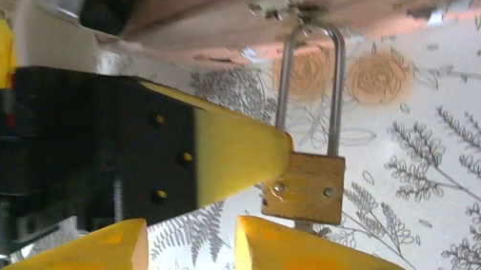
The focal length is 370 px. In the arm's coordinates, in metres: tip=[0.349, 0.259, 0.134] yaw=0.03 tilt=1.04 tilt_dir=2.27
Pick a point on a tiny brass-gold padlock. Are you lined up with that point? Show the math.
Tiny brass-gold padlock: pixel (305, 190)
Going straight down, the gripper lands at: (320, 225)
Error right in the image ≈ -0.003 m
Error up in the image ≈ 0.013 m
Image right, in the arm's axes = (cos(yaw), sin(yaw)) = (cos(0.03), sin(0.03)) = (1.000, 0.030)
Image up, in the arm's axes = (-sin(yaw), cos(yaw)) = (-0.030, 1.000)
Move = error right × image right + error up × image up = -0.003 × (1.000, 0.030) + 0.013 × (-0.030, 1.000) = (-0.003, 0.013) m
Target = tip + move = (0.349, 0.259) + (-0.003, 0.013) = (0.346, 0.272) m
Length of the move = √((-0.003)² + 0.013²) = 0.013 m
Lined up (within 0.02 m)? 0.013 < 0.02, so yes
